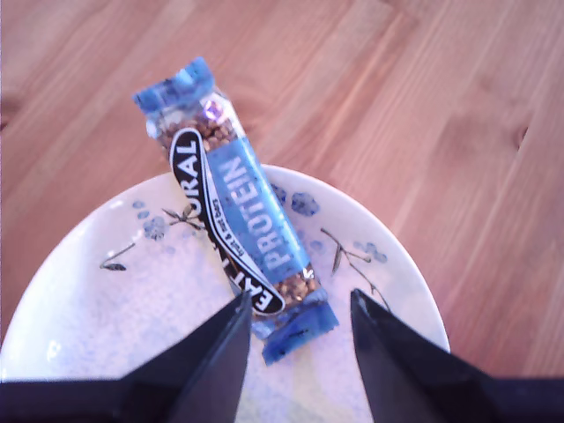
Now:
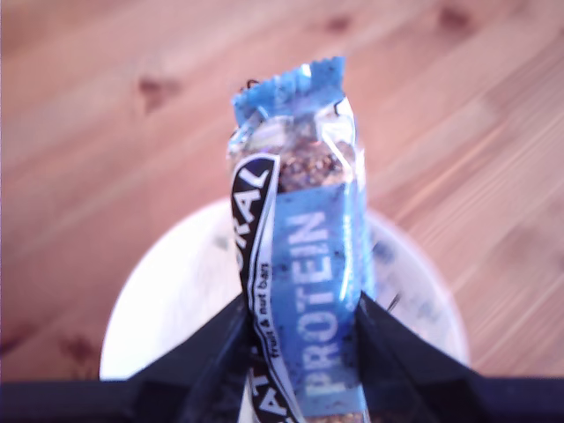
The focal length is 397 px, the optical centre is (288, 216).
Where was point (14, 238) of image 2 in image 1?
out of view
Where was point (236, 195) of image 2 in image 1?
moved
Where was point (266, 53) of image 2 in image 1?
[107, 29]
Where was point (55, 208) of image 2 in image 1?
out of view
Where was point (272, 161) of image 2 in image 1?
moved
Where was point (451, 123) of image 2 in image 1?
[342, 33]
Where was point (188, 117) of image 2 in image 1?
[38, 135]
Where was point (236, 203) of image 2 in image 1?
moved
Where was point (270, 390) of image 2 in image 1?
moved
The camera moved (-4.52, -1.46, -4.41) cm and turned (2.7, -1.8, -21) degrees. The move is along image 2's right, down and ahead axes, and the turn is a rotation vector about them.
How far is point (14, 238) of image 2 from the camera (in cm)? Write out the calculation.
Same point in image 1: out of view, so can't triangulate
Depth ≈ 25.5 cm
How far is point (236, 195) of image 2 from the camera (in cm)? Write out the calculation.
Same point in image 1: it moved, so can't triangulate
Depth ≈ 10.1 cm
